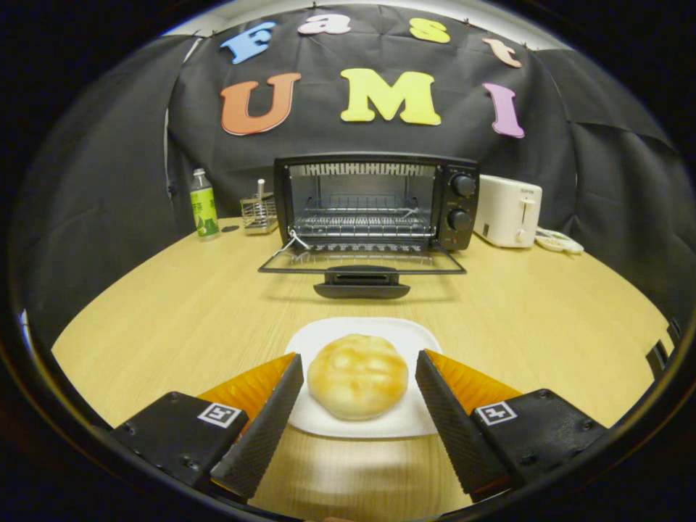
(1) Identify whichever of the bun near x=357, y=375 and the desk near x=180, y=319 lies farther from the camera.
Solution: The desk
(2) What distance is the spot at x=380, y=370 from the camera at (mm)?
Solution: 141 mm
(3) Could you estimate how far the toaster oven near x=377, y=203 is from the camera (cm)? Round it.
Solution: 57 cm
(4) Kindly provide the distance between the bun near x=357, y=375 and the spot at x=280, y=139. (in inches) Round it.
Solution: 32 in
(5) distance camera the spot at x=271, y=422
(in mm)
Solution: 77 mm
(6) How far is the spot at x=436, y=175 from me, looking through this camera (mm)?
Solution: 339 mm
